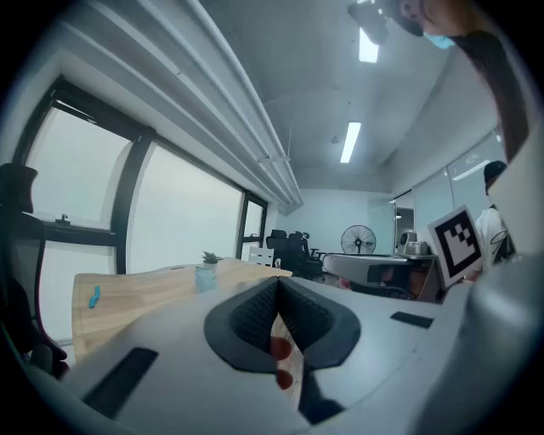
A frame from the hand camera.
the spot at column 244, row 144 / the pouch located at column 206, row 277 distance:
1.31 metres
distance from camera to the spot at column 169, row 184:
1.01 metres
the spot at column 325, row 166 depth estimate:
3.56 metres
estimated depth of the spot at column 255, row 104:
0.77 metres
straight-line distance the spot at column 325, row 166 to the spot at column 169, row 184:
3.79 metres
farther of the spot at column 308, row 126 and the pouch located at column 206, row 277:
the spot at column 308, row 126
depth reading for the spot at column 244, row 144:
1.29 metres
